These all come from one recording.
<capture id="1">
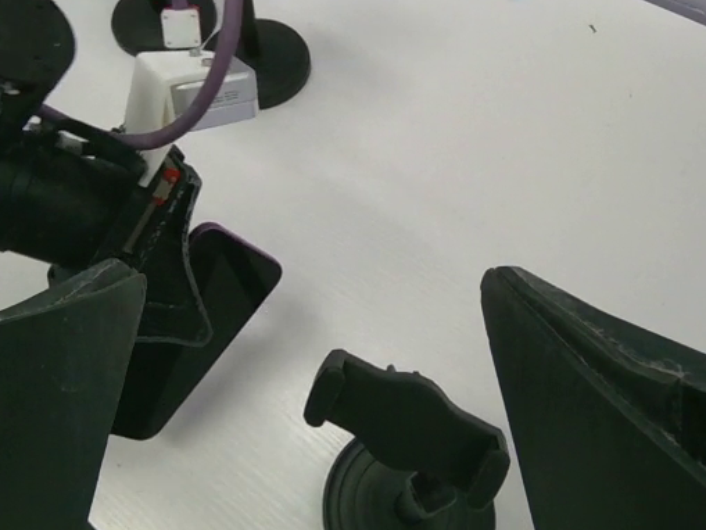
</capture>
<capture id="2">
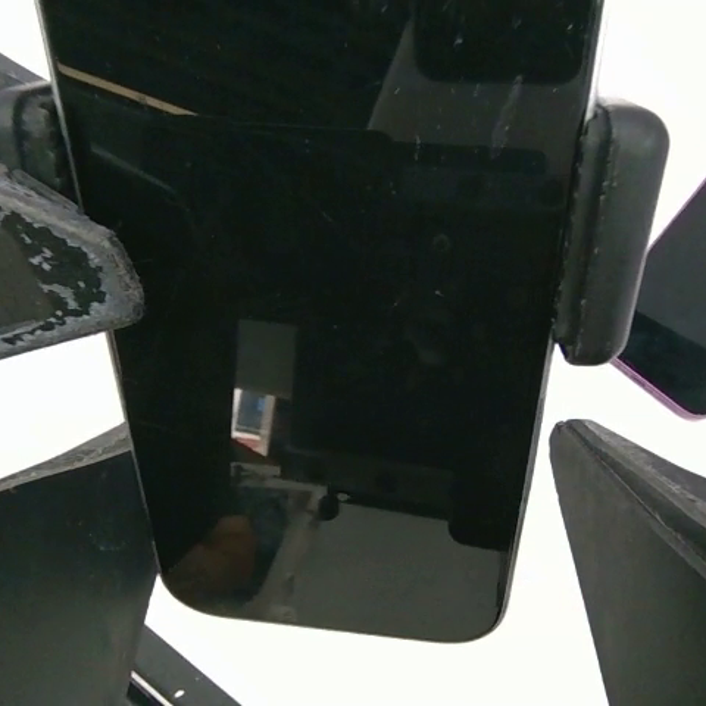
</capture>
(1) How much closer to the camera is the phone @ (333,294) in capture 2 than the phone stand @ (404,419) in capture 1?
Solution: 5.5 in
